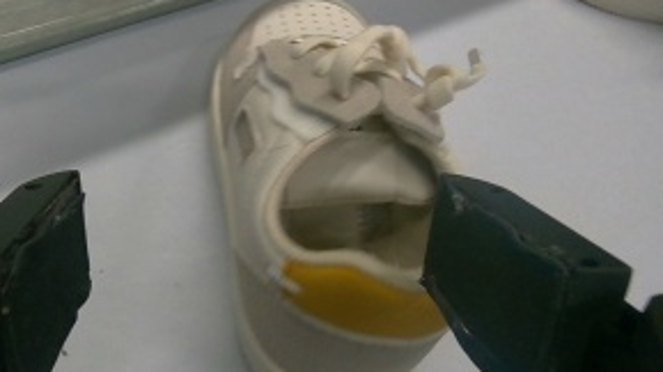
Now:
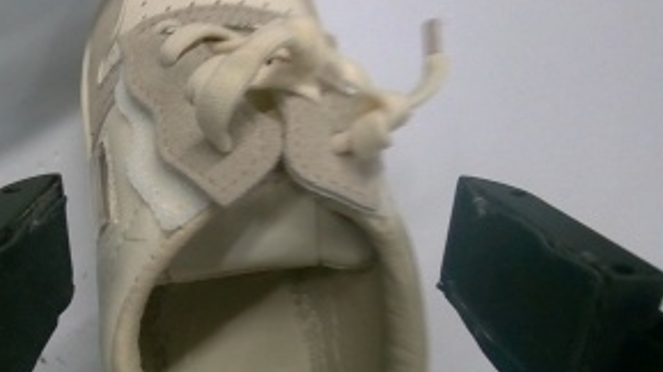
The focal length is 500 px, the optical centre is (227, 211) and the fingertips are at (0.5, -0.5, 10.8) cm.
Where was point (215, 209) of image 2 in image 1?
[339, 130]
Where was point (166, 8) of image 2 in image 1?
[286, 35]
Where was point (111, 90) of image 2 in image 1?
[250, 78]
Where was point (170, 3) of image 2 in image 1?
[289, 34]
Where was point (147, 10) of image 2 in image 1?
[272, 36]
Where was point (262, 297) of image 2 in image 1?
[345, 235]
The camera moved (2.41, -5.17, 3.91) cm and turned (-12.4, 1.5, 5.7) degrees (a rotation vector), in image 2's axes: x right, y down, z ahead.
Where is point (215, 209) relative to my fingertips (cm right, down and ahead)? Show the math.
Same point in image 1: (339, 130)
Lens distortion: small
With the camera's turn undone = (339, 130) rotated by (12.4, -1.5, -5.7) degrees = (317, 3)
Parallax in y = 3 − 209 = -206 px
Pixels from centre = 3 − 211 = -208 px
Depth = (focal length × move down − pixels from centre × move ahead) ÷ parallax = (500 × (-5.17) − (-208) × 3.91) ÷ (-206) = (-2585 − (-813.28)) ÷ (-206) = -1771.72 ÷ (-206) = 8.6 cm
Right of the camera = (x − centre x) × depth ÷ focal length = (215 − 227) × 8.6 ÷ 500 = -0.2 cm
Down from the camera = (y − centre y) × depth ÷ focal length = (209 − 211) × 8.6 ÷ 500 = 0.0 cm
From the fingertips = (right, down, depth) − fingertips = (-0.2, 0.0, 8.6) − (0.5, -0.5, 10.8) = (-0.7, 0.5, -2.2) cm
Between the fingers? yes
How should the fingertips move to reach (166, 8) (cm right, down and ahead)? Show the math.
Same point in image 1: (286, 35)
Lens distortion: small
With the camera's turn undone = (286, 35) rotated by (12.4, -1.5, -5.7) degrees = (253, -103)
Parallax in y = -103 − 8 = -111 px
Pixels from centre = -103 − 211 = -314 px
Depth = (focal length × move down − pixels from centre × move ahead) ÷ parallax = (500 × (-5.17) − (-314) × 3.91) ÷ (-111) = (-2585 − (-1227.74)) ÷ (-111) = -1357.26 ÷ (-111) = 12.2 cm
Right of the camera = (x − centre x) × depth ÷ focal length = (166 − 227) × 12.2 ÷ 500 = -1.5 cm
Down from the camera = (y − centre y) × depth ÷ focal length = (8 − 211) × 12.2 ÷ 500 = -5.0 cm
From the fingertips = (right, down, depth) − fingertips = (-1.5, -5.0, 12.2) − (0.5, -0.5, 10.8) = (-2.0, -4.5, 1.4) cm
Between the fingers? no
